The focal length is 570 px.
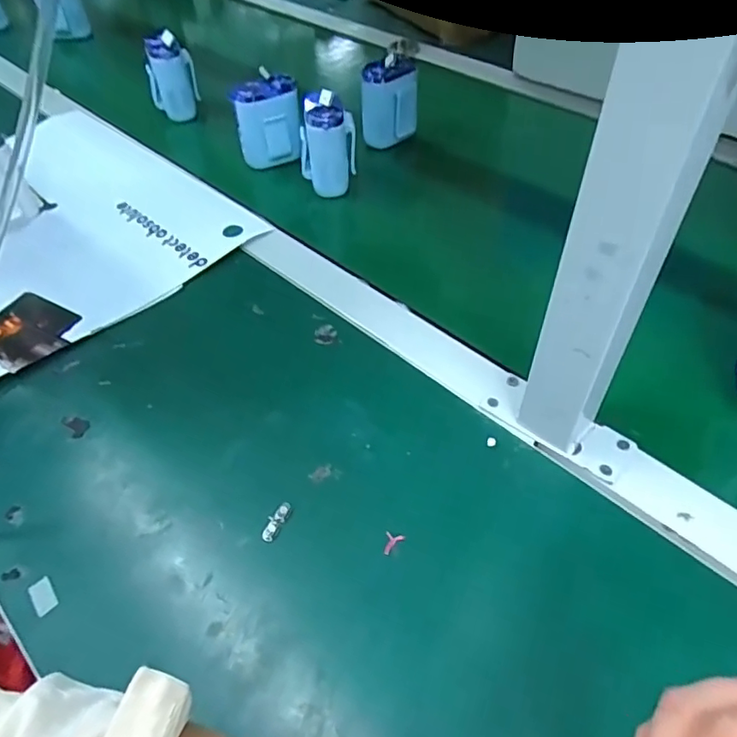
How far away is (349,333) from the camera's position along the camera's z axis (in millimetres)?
454

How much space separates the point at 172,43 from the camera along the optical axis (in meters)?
0.66

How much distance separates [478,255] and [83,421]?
45.7 cm

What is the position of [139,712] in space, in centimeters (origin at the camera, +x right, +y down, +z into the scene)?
(-8.3, 12.4, 20.4)

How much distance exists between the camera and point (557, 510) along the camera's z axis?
1.159ft

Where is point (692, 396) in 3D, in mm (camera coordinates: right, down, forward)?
(245, 21, 427)

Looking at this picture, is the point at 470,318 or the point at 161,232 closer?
the point at 161,232

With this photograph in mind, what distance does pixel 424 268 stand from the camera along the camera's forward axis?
0.67 m

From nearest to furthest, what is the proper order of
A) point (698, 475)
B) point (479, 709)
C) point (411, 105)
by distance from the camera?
point (479, 709), point (698, 475), point (411, 105)

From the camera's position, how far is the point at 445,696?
0.29 m

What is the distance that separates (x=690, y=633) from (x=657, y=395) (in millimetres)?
191

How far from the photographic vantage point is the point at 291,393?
1.359 feet

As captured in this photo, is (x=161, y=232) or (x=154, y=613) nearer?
(x=154, y=613)

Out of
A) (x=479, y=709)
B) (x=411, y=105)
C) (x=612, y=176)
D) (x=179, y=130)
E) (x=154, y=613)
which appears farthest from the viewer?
(x=179, y=130)

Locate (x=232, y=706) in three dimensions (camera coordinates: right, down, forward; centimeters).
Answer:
(-6.9, 17.3, 28.9)

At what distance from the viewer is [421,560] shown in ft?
1.09

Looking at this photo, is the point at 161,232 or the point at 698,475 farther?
the point at 161,232

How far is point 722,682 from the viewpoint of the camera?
0.21 metres

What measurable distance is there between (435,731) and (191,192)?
50.6 centimetres

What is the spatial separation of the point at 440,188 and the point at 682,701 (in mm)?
551

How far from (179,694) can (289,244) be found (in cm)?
40.2

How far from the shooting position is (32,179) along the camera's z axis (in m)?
0.58

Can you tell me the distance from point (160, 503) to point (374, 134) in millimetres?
468
